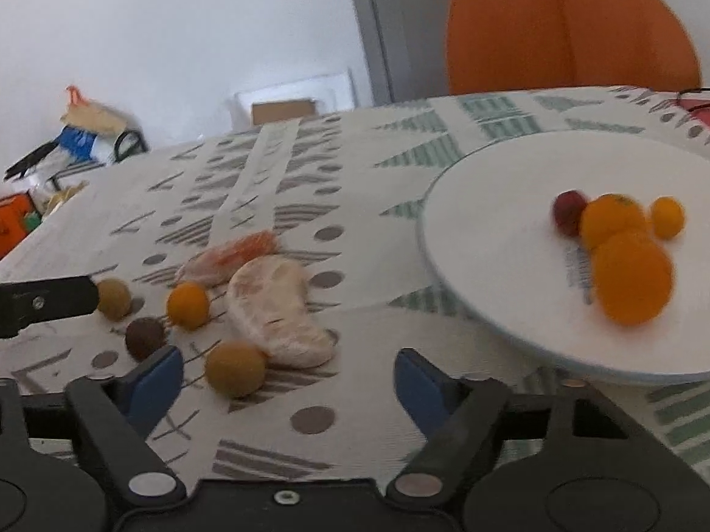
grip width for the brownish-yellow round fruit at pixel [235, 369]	1 inch
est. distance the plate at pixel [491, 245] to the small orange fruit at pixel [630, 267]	3 inches
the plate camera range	9 inches
